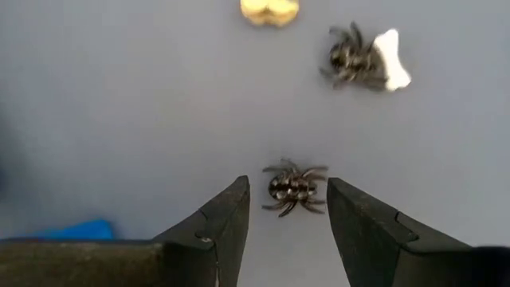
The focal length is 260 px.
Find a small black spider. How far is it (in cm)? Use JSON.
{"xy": [355, 59], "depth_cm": 11.7}
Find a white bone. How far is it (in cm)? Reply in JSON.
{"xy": [386, 40], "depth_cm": 11.5}
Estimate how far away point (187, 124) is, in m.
0.127
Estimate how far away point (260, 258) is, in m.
0.132
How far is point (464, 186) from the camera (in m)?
0.124
